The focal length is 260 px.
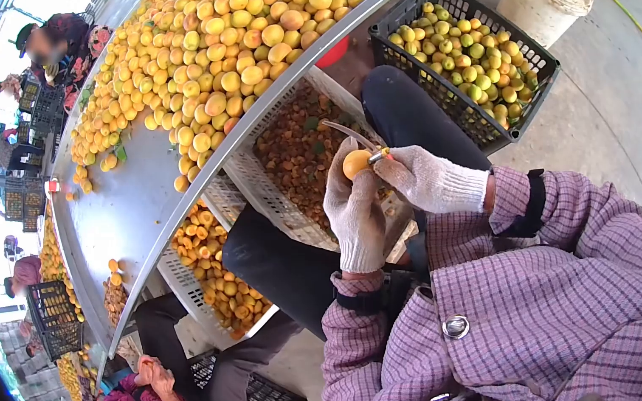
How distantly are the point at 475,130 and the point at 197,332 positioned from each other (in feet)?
4.483

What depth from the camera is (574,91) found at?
0.550 meters

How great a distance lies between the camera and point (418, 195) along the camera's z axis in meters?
0.271

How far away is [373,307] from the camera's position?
1.121 feet

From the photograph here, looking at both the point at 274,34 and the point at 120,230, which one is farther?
the point at 120,230

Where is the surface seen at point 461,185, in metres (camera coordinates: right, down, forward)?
(0.155, -0.015, 0.258)

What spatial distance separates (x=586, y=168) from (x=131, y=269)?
1.582 metres

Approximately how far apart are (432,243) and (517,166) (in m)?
0.613

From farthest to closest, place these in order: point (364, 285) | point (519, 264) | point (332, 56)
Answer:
point (332, 56) > point (364, 285) > point (519, 264)

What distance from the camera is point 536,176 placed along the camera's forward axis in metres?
0.235

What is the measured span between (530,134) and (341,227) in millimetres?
783

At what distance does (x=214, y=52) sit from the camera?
46.4 centimetres

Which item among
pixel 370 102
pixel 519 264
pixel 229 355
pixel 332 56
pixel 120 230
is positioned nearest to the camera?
pixel 519 264

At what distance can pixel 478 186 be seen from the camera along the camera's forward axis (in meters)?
0.250

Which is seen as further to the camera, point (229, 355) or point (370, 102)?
point (229, 355)

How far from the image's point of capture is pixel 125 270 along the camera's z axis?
26.50 inches

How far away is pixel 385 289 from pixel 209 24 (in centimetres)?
60.8

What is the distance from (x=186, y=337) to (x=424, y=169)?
51.78 inches

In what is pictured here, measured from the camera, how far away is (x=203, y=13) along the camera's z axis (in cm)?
43.8

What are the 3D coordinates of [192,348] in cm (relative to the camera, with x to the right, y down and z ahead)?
(-65.2, 72.9, 102.2)

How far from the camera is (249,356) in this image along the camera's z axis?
1.930 feet

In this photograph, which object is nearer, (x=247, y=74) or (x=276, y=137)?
(x=247, y=74)

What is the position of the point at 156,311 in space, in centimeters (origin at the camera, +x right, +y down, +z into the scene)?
(-53.8, 36.1, 66.3)
